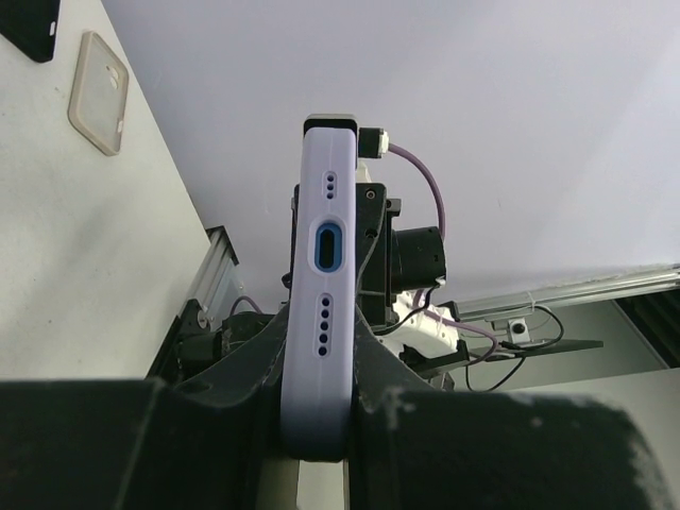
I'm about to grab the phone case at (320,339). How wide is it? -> 0.013 meters or so.
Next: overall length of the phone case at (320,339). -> It's about 0.080 meters long.
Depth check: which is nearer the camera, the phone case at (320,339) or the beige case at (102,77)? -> That would be the phone case.
